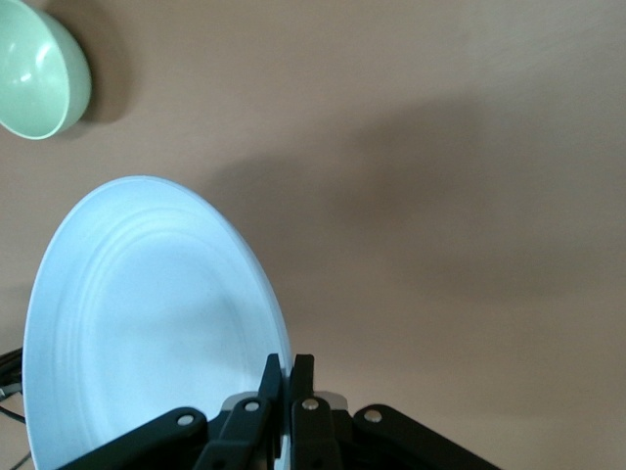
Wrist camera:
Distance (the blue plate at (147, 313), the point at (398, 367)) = 0.311 metres
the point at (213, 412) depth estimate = 0.197 metres
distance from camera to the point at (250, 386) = 0.188 metres
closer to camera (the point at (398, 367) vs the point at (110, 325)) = The point at (110, 325)
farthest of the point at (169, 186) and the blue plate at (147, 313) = The blue plate at (147, 313)
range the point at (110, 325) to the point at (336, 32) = 0.291 metres
